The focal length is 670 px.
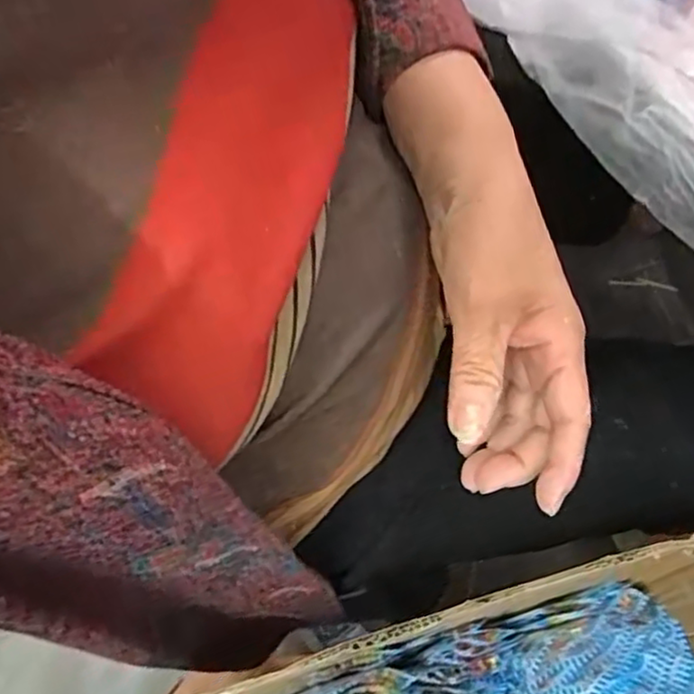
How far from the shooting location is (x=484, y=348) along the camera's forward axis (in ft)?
0.911

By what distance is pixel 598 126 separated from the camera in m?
0.344

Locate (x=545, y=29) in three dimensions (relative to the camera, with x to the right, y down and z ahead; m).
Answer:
(0.113, -0.171, 0.384)

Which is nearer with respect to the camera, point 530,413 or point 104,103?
point 104,103

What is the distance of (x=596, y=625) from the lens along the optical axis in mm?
403

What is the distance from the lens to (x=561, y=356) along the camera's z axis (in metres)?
0.277

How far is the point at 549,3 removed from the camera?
385 millimetres

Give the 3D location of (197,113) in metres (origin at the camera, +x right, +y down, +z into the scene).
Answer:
(-0.039, -0.064, 0.212)

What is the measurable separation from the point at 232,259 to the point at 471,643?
12.51 inches

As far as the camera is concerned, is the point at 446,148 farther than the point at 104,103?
Yes

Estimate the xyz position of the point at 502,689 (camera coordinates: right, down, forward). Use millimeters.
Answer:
(100, 219, 393)

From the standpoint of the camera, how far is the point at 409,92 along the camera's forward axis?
318 mm

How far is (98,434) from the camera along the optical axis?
0.183 meters

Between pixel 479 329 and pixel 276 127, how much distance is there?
0.107 metres

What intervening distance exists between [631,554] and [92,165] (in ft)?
0.984

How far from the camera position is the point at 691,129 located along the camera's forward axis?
0.317m

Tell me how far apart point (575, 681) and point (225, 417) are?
0.960 feet

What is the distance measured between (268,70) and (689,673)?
16.04 inches

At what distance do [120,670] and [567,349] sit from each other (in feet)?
2.809

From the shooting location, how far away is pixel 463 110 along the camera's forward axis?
308mm
